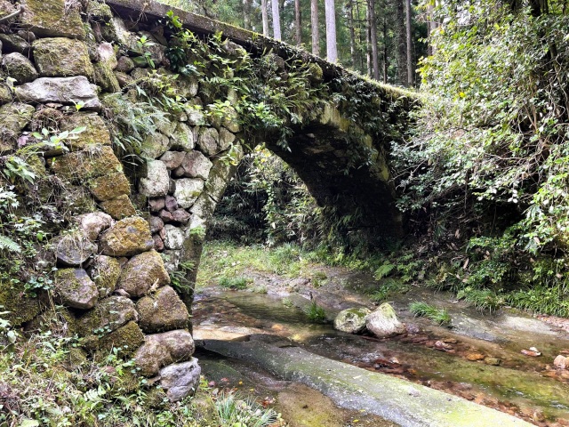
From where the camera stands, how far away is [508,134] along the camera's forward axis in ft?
15.8

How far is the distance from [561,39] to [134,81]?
4.86 m

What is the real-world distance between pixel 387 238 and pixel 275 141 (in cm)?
427

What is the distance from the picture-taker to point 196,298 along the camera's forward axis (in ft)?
28.4

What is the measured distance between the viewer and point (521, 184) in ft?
17.5

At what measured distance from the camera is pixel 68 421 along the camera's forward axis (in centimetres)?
166

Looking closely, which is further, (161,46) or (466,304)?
(466,304)

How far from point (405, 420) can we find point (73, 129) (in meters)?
3.44

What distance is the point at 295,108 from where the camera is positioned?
213 inches

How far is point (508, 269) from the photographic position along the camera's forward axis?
6.20 meters

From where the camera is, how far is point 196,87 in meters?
4.15

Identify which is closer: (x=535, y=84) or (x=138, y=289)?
(x=138, y=289)

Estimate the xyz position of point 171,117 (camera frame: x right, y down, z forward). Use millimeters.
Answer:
(-1206, -1017, 3824)

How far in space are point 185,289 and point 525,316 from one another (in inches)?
206

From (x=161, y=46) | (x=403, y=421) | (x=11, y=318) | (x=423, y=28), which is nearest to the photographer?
(x=11, y=318)

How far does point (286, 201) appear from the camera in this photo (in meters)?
12.1

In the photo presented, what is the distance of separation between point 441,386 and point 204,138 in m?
3.87

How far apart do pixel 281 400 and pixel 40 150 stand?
2.92 meters

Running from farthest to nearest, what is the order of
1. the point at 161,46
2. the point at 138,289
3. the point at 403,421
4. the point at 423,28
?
the point at 423,28
the point at 161,46
the point at 403,421
the point at 138,289

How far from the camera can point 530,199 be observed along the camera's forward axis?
216 inches

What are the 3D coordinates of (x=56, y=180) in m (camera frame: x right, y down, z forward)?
(-1.49, -0.22, 2.34)

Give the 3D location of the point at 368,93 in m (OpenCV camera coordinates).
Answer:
(1.60, -2.28, 6.85)

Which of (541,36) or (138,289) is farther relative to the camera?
(541,36)
